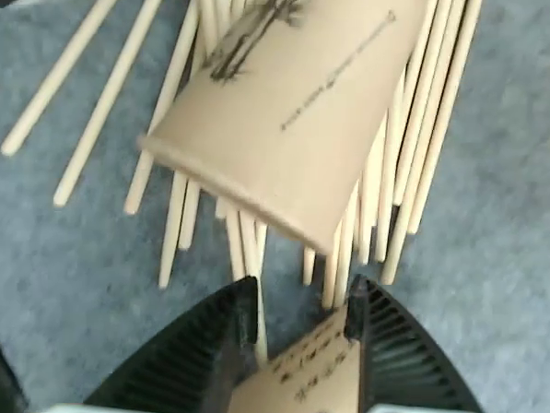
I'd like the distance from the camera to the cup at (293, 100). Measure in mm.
Roughly 113 millimetres.
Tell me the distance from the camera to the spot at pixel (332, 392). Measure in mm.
147 millimetres or so.
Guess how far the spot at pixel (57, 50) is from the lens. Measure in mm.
Roughly 174 millimetres.
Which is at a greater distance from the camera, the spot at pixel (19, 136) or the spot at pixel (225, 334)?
The spot at pixel (19, 136) lies farther out.
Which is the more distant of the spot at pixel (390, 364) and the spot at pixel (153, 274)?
That would be the spot at pixel (153, 274).
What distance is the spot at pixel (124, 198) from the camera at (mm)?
It's 183 millimetres away.
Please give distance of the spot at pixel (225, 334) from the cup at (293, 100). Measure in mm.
That's roughly 64 millimetres.
